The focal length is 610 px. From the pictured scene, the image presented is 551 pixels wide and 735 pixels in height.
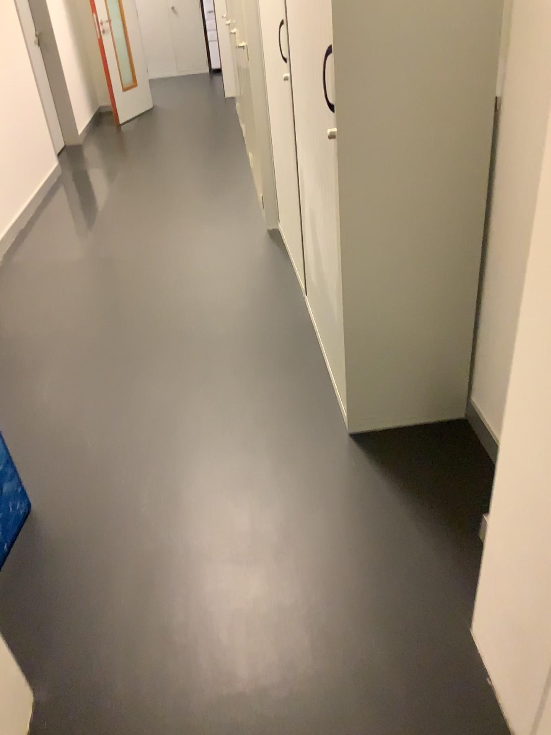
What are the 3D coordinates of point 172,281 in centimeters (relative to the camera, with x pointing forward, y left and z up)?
(317, 53, 40)

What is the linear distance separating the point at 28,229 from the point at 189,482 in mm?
2826

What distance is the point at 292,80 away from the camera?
2.17 m

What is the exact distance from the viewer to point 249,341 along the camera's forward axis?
259cm

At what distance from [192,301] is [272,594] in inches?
67.0

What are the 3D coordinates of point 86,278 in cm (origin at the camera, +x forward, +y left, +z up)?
(332, 102, 44)

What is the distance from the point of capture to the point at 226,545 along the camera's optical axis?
1.68 meters

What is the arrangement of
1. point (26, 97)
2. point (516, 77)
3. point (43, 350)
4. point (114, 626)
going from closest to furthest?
point (516, 77), point (114, 626), point (43, 350), point (26, 97)

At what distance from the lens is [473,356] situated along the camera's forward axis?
75.0 inches

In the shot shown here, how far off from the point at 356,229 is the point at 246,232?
207cm

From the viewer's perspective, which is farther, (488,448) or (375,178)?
(488,448)

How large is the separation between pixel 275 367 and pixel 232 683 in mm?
1260

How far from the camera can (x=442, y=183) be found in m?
1.63

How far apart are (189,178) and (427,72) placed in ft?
11.4

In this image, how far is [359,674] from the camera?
134 centimetres

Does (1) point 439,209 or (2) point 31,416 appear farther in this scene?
(2) point 31,416

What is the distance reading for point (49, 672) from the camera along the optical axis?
1409mm

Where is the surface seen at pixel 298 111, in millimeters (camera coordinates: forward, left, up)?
(2111, -84, 855)

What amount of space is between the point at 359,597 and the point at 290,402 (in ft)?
2.76

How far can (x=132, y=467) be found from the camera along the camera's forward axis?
1990mm

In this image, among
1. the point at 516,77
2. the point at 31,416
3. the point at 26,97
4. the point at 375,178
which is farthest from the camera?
the point at 26,97

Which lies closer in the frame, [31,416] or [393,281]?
[393,281]

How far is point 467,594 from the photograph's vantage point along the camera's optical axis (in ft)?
4.87
